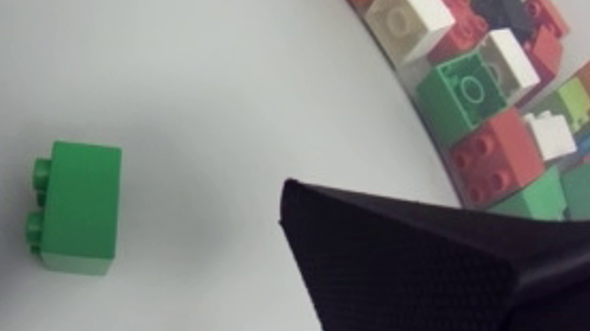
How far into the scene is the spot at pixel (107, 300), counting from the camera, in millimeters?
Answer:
139 mm.
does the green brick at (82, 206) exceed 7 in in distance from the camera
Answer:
Nope.
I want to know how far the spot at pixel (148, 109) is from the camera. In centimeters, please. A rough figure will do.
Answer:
17 cm.
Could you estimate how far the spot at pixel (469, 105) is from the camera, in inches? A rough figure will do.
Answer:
8 in.
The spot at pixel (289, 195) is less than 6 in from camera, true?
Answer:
Yep.
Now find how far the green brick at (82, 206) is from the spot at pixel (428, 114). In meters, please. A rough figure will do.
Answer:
0.15 m.
